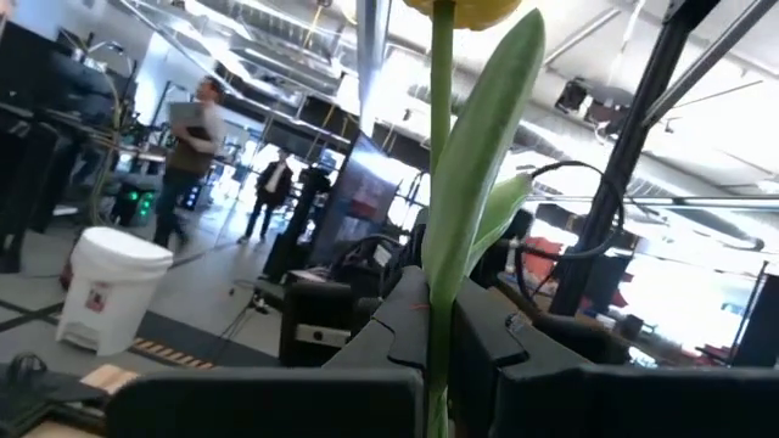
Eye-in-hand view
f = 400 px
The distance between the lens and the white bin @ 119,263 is 2.12 m.
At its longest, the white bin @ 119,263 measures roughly 0.67 m.
